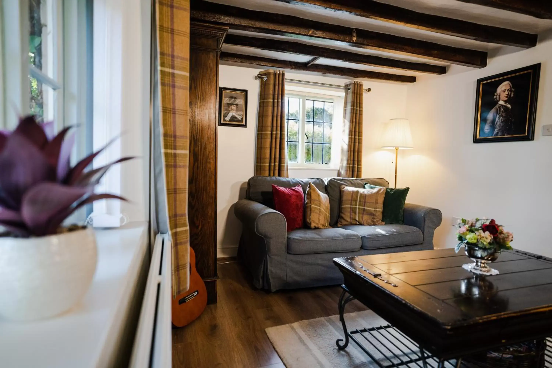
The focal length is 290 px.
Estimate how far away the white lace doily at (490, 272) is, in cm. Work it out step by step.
Edge pixels: (463, 264), (497, 274)
Physical size ≈ 19.4 cm
Size in pixels = √((497 - 463)² + (274 - 264)²) = 35 px
Depth = focal length · physical size / size in pixels = 290 · 19.4 / 35 = 160.7 cm
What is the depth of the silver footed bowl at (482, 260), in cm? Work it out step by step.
Edge pixels: (464, 252), (500, 252)
Physical size ≈ 18.8 cm
Size in pixels = 500 - 464 = 36 px
Depth = focal length · physical size / size in pixels = 290 · 18.8 / 36 = 151.4 cm
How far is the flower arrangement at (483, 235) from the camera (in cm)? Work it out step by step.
Edge pixels: (456, 235), (513, 235)
Physical size ≈ 29.3 cm
Size in pixels = 513 - 456 = 57 px
Depth = focal length · physical size / size in pixels = 290 · 29.3 / 57 = 149.1 cm
